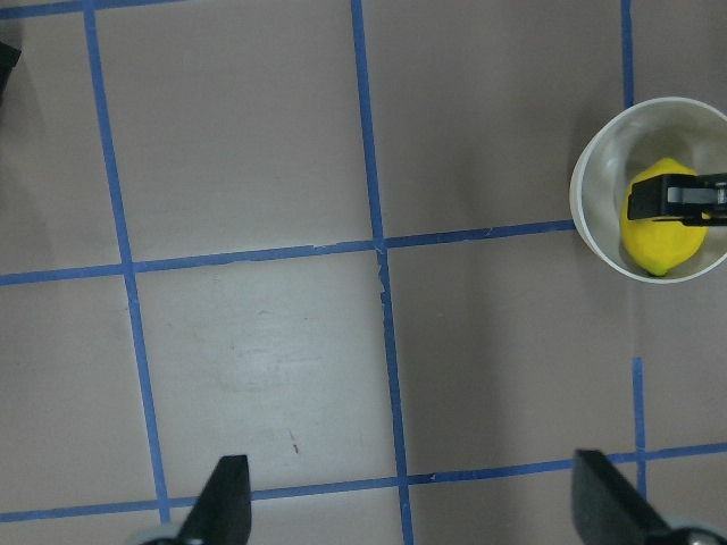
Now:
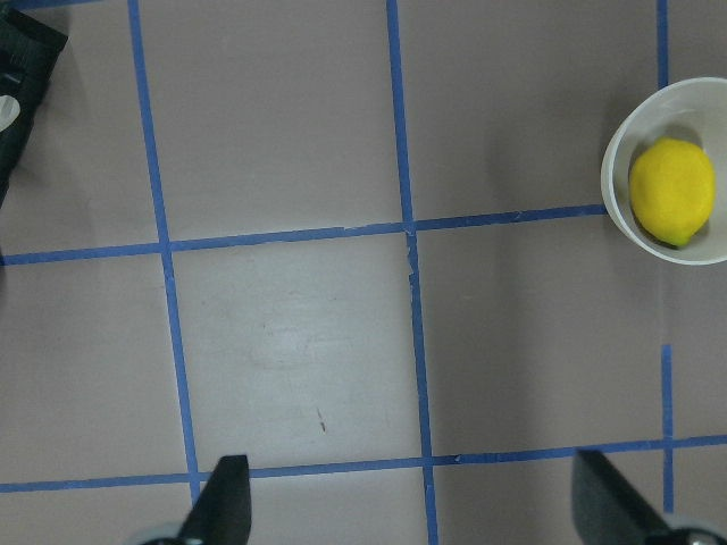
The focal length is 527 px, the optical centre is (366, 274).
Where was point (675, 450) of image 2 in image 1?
[648, 462]
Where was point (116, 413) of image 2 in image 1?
[80, 441]
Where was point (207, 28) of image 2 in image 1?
[168, 43]
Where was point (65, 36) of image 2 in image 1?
[18, 52]
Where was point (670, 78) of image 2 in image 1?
[636, 97]
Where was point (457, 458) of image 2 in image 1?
[432, 476]
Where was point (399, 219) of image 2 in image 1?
[369, 237]
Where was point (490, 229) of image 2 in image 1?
[461, 246]
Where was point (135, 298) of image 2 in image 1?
[98, 321]
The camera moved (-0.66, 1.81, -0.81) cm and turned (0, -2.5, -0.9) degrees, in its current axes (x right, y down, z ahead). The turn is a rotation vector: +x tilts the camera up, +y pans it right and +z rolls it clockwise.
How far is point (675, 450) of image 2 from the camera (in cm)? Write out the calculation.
Match in image 1: (648, 462)
Lens distortion: small
Corrected for the turn = (648, 462) rotated by (0, 2.5, 0.9) degrees = (675, 471)
Parallax in y = 471 − 450 = 21 px
Pixels from centre = 471 − 274 = 197 px
Depth = (focal length × move down − pixels from centre × move ahead) / parallax = (527 × 1.81 − 197 × (-0.81)) / 21 = (953.87 − (-159.57)) / 21 = 1113.44 / 21 = 53.0 cm
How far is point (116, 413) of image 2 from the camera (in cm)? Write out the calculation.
Match in image 1: (80, 441)
Lens distortion: small
Corrected for the turn = (80, 441) rotated by (0, 2.5, 0.9) degrees = (107, 433)
Parallax in y = 433 − 413 = 20 px
Pixels from centre = 433 − 274 = 159 px
Depth = (focal length × move down − pixels from centre × move ahead) / parallax = (527 × 1.81 − 159 × (-0.81)) / 20 = (953.87 − (-128.79)) / 20 = 1082.66 / 20 = 54.1 cm
